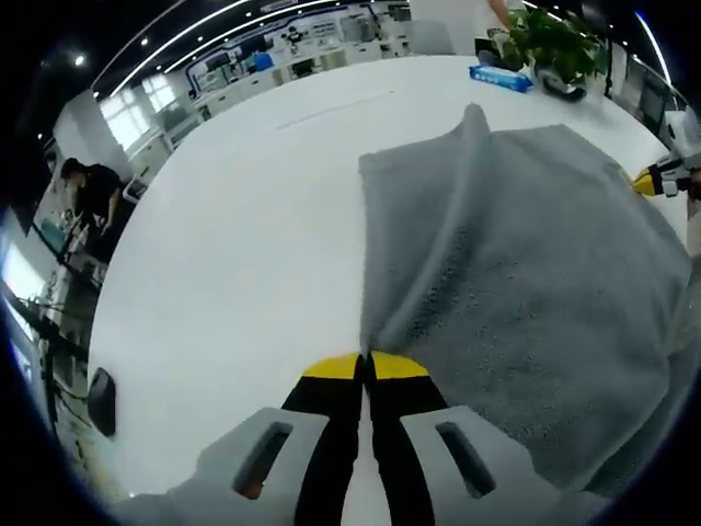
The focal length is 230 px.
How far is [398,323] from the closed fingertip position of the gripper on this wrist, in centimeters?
2.7

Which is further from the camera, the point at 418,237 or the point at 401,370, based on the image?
the point at 418,237

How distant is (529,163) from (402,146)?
0.477ft

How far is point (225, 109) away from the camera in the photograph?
1.81 m

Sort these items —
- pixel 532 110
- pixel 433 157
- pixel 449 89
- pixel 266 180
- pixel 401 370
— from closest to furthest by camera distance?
1. pixel 401 370
2. pixel 433 157
3. pixel 266 180
4. pixel 532 110
5. pixel 449 89

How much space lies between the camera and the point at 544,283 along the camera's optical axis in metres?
0.11

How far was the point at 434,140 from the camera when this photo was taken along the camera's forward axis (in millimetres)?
236

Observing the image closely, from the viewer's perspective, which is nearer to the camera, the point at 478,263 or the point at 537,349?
the point at 537,349

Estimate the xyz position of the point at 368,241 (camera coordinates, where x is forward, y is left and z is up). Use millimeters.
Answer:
(173, -6, 10)

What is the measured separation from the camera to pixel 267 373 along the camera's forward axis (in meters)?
0.13

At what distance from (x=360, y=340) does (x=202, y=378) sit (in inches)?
5.16

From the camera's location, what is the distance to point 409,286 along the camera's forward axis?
0.458ft

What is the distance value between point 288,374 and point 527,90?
2.484 ft

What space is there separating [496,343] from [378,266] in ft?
0.30

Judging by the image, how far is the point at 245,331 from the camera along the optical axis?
0.15 m

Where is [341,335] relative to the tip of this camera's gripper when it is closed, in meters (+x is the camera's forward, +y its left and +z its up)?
(0.013, 0.009, 0.001)

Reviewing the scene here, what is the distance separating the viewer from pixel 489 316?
0.12 m

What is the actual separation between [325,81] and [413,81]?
0.30 meters

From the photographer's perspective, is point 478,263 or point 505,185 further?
point 505,185

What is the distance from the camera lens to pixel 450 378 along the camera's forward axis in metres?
0.10

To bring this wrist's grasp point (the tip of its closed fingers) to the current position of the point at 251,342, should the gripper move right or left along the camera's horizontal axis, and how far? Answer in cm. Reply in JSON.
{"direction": "left", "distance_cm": 7.4}

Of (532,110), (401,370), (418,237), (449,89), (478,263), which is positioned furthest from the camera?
(449,89)

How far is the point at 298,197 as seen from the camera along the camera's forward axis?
22.4cm

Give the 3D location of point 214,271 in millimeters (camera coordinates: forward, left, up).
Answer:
(190, 139, -15)

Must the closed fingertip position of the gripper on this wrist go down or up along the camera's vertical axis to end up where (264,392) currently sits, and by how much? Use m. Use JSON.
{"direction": "down", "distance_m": 0.038}

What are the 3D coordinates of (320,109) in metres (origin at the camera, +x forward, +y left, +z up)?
(0.388, 0.078, 0.287)

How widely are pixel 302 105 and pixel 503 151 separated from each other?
43.0 cm
